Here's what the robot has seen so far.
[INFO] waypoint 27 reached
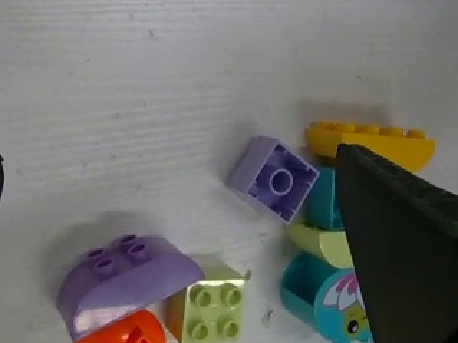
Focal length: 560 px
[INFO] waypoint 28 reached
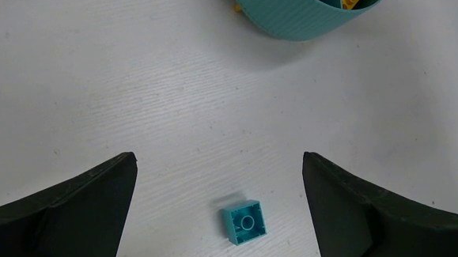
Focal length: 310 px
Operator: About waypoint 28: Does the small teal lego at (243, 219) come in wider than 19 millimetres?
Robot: yes
